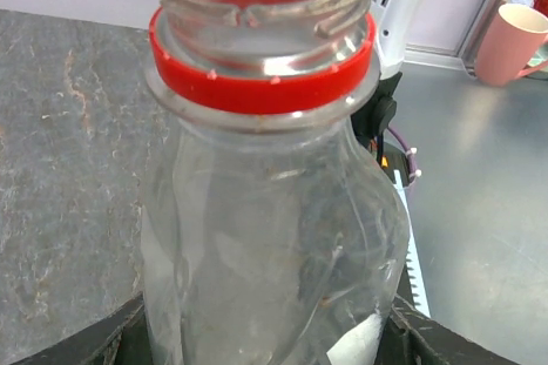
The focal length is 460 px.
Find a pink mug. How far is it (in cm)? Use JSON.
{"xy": [520, 29], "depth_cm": 67.5}
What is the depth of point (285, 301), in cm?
8.3
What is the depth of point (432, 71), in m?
0.762
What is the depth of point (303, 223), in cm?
7.8
